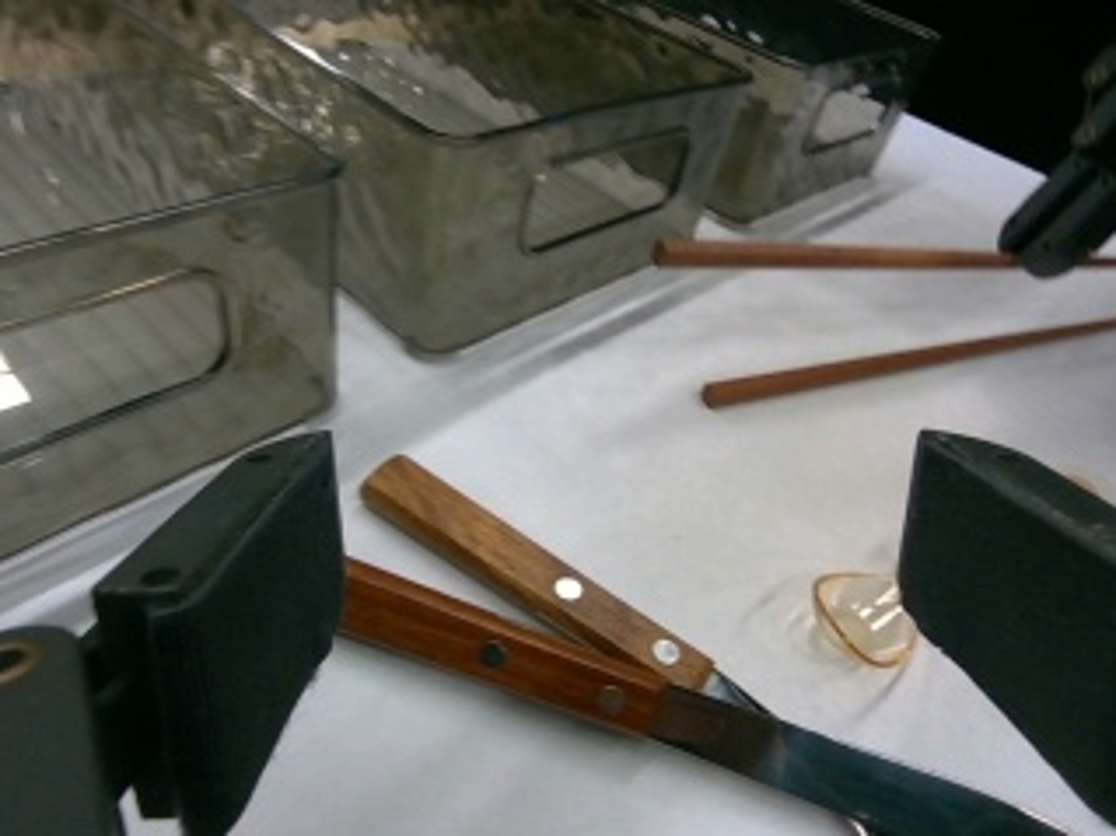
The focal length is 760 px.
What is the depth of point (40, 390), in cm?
18.8
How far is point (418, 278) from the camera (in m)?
0.23
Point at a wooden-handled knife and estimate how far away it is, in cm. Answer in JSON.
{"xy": [523, 575], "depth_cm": 18.2}
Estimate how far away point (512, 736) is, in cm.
16.4
